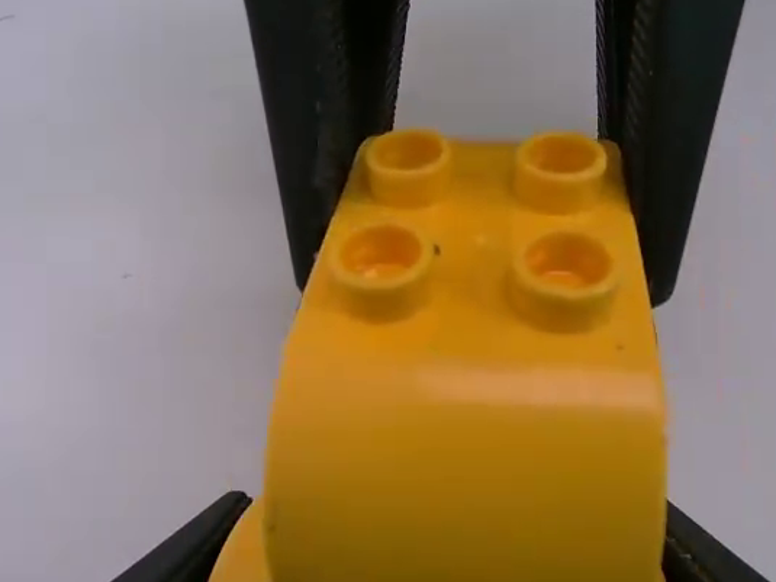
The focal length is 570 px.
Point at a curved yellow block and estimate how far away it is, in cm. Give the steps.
Pixel: (466, 482)
Edge pixels: (277, 389), (663, 389)
Size in the image = 663 - 277 = 386 px
Actual size ≈ 3.2 cm
Distance from the camera = focal length * actual size / size in the image = 570 * 3.2 / 386 = 4.7 cm
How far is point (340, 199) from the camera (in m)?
0.064
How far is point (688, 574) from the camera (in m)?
0.064
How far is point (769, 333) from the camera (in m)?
0.125
